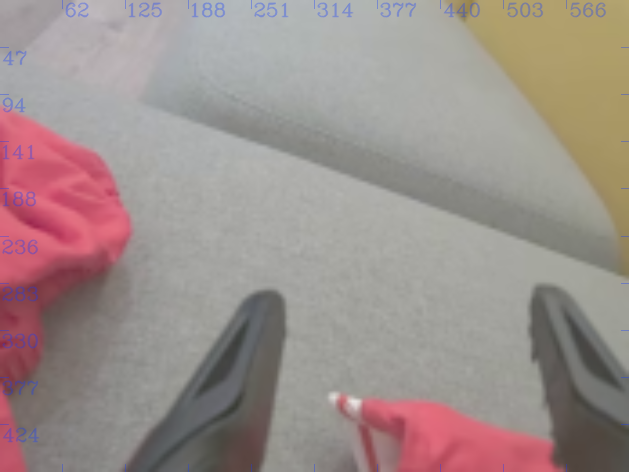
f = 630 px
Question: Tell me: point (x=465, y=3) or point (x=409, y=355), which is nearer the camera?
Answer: point (x=409, y=355)

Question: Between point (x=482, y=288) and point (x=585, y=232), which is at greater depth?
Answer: point (x=585, y=232)

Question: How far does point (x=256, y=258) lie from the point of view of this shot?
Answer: ~31.0 centimetres

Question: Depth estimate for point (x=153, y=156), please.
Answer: ~36.3 centimetres

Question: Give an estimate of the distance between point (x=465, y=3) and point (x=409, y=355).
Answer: ~153.0 centimetres

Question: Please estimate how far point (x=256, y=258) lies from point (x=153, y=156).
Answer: ~9.8 centimetres

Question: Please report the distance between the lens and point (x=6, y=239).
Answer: ~20.1 centimetres

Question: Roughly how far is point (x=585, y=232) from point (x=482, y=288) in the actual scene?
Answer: ~38.3 centimetres

